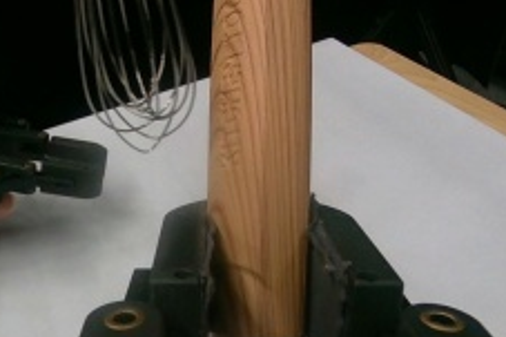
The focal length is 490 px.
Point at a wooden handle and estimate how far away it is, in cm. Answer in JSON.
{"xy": [261, 39], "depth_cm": 9.6}
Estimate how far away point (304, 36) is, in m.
0.099
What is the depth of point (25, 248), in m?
0.368
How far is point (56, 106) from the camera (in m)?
1.236
